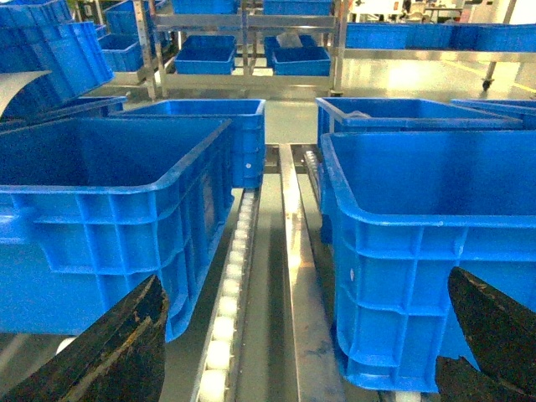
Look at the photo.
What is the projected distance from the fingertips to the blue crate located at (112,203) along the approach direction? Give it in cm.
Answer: ~15.3 cm
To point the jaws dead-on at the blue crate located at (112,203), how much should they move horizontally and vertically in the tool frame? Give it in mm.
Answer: left 134 mm; down 60 mm
